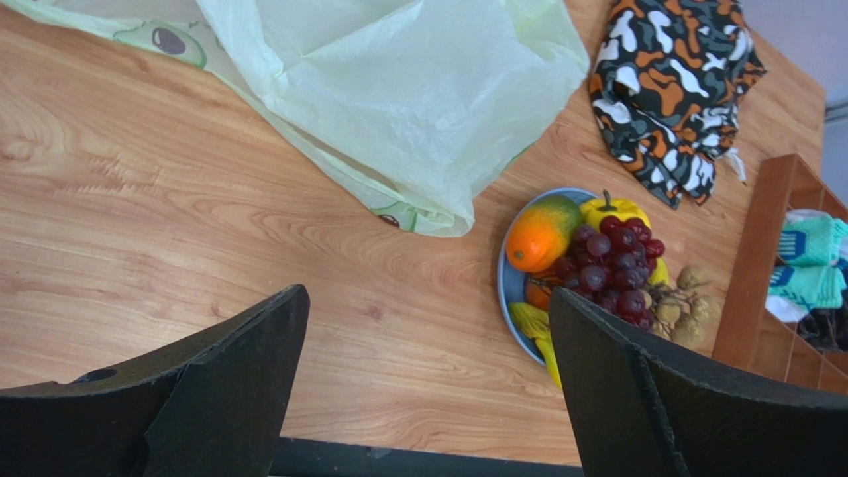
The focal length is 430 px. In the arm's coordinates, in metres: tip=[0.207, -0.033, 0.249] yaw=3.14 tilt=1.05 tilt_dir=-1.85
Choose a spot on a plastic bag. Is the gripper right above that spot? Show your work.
Plastic bag: pixel (407, 88)
Going straight down, the gripper lands at: (307, 292)
Gap right in the picture ≈ 0.047 m
Gap up in the picture ≈ 0.148 m
Picture right, in the arm's axes = (cos(yaw), sin(yaw)) = (cos(3.14), sin(3.14)) = (-1.000, 0.002)
Picture up, in the arm's axes = (-sin(yaw), cos(yaw)) = (-0.002, -1.000)
Move = gap right · picture right + gap up · picture up = 0.047 · (-1.000, 0.002) + 0.148 · (-0.002, -1.000) = (-0.047, -0.148) m
New position = tip + move = (0.207, -0.033) + (-0.047, -0.148) = (0.160, -0.181) m
Length of the move = √((-0.047)² + (-0.148)²) = 0.155 m
Lined up (within 0.02 m)? 0.155 ≥ 0.02, so no
